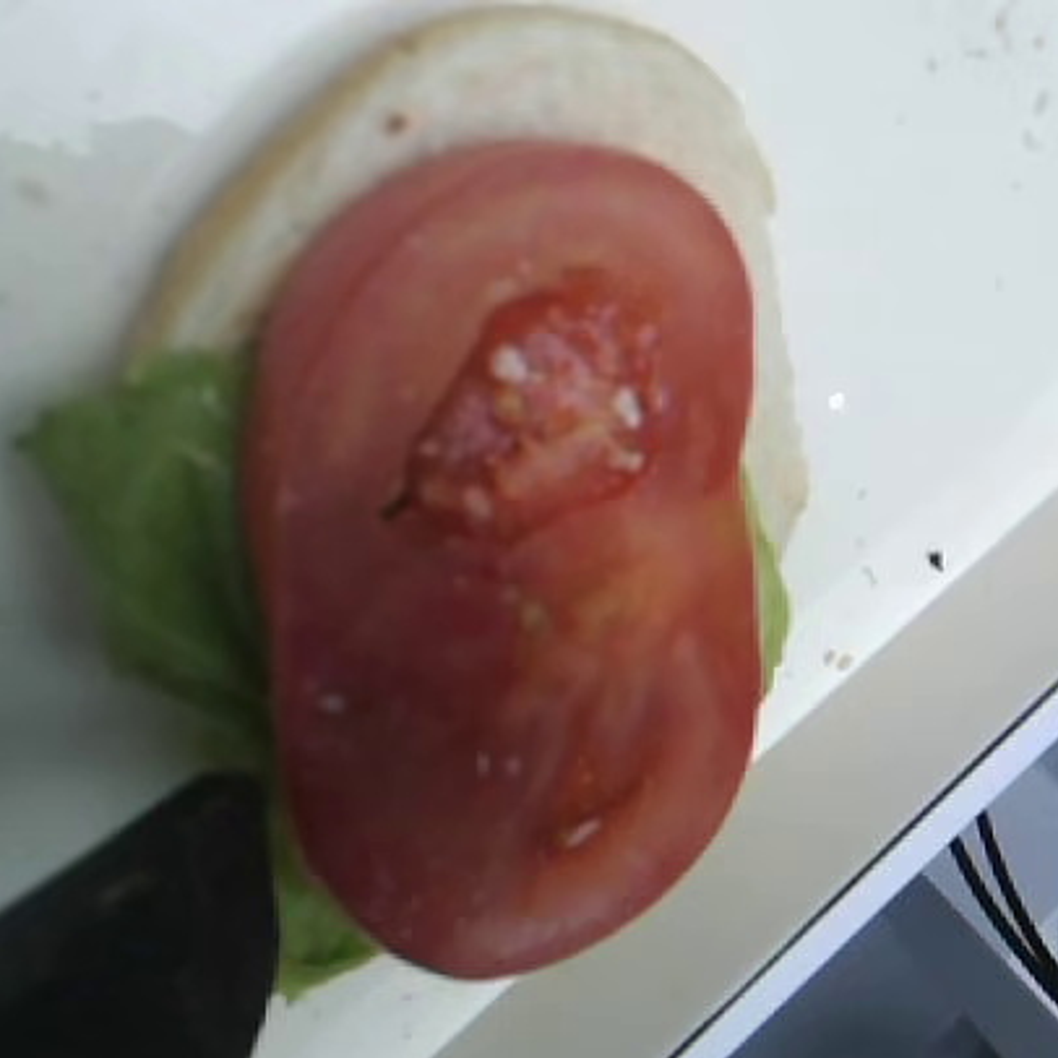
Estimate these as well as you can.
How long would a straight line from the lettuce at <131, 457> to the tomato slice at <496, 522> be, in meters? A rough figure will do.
0.03

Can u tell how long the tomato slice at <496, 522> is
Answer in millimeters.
91

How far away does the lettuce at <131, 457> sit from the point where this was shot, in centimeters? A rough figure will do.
12

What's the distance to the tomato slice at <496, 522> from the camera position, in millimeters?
128

